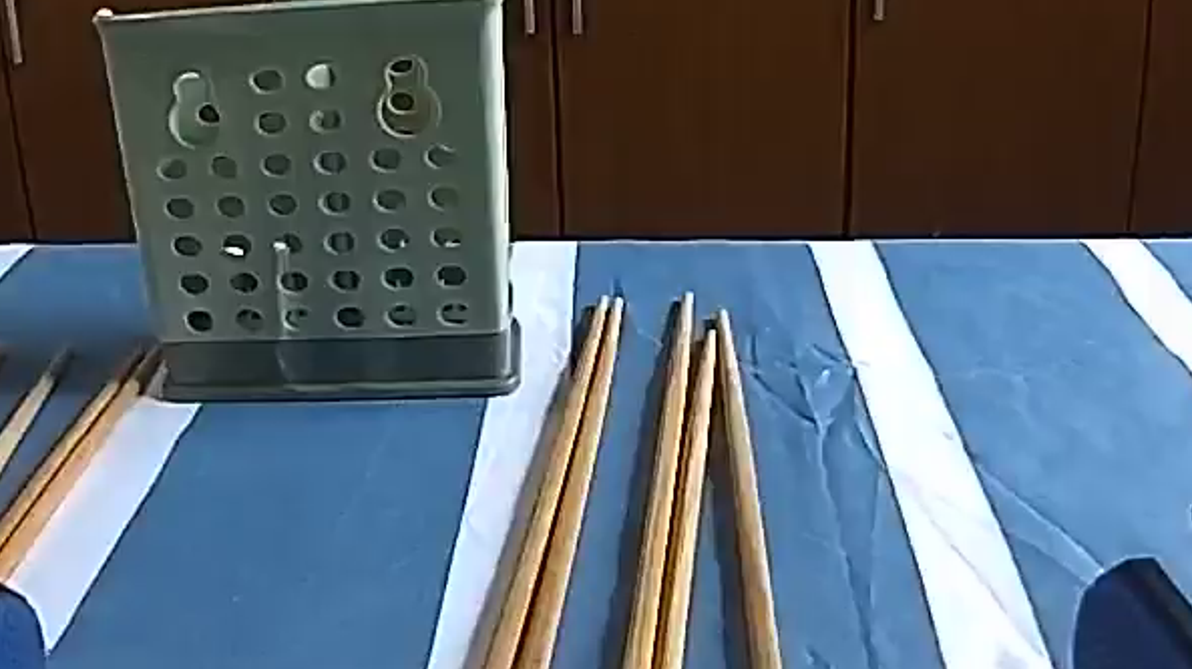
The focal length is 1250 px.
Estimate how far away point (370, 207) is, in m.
0.402
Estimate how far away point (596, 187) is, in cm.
161.3
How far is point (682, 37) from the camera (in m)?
1.532
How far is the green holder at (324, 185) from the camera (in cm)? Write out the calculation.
True size ≈ 12.8 cm
Opposite edges: (128, 187), (508, 175)
Size in pixels = √((508 − 128)² + (187 − 175)²) = 380 px
Distance = focal length × true size ÷ size in pixels = 1250 × 12.8 ÷ 380 = 42.1 cm
